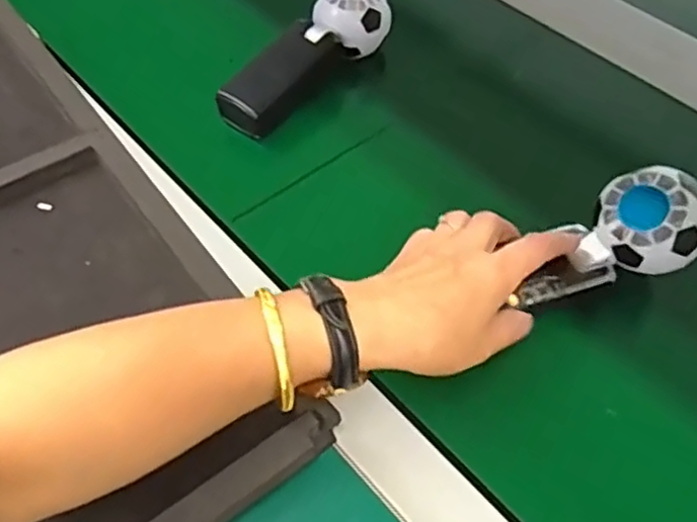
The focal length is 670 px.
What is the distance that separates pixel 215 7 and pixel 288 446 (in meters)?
0.893

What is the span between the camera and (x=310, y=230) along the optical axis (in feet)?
1.999

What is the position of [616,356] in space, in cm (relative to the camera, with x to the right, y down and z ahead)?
(17.8, 6.3, 45.6)

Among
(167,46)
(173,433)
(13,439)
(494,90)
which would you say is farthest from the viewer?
(167,46)

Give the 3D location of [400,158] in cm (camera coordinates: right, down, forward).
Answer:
(4.8, -9.5, 62.0)

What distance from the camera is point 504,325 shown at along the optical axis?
38.0 centimetres

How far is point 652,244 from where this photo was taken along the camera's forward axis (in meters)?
0.391

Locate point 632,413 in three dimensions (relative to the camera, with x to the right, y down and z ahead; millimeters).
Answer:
(183, 98, 442)

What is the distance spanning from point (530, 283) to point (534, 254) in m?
0.031

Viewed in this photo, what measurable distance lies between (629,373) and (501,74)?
303 mm

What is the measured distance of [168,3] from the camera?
1038mm

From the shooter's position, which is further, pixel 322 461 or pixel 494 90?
pixel 494 90

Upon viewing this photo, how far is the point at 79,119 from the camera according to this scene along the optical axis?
0.463m

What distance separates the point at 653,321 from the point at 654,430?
72mm

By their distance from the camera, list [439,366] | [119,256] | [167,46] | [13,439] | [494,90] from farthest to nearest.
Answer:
[167,46] → [494,90] → [119,256] → [439,366] → [13,439]

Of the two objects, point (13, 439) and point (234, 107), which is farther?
point (234, 107)

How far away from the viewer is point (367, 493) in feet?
1.162

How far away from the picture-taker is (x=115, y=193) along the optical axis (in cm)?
44.9

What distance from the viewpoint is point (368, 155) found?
0.612 m

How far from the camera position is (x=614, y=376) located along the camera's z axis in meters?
0.451

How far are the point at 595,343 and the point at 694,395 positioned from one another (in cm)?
6.5

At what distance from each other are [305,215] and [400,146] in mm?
110
